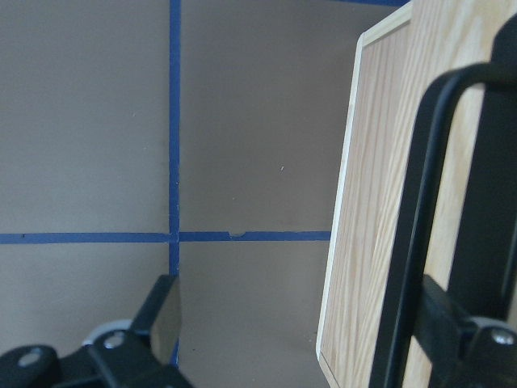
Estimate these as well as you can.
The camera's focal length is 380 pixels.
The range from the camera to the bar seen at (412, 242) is 12.9 centimeters.
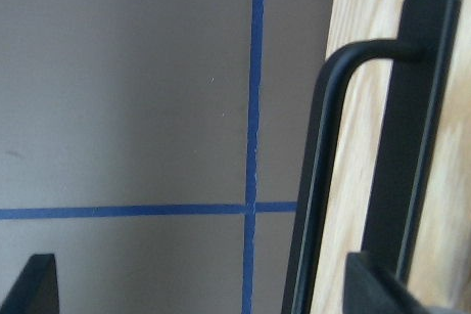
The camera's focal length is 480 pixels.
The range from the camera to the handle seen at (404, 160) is 18.4 centimeters.
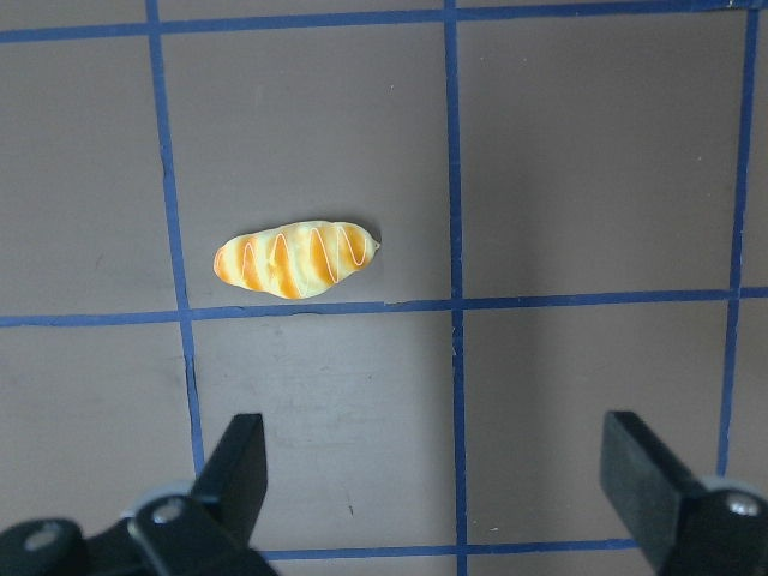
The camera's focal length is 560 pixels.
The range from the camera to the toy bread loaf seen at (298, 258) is 44.8 centimeters.
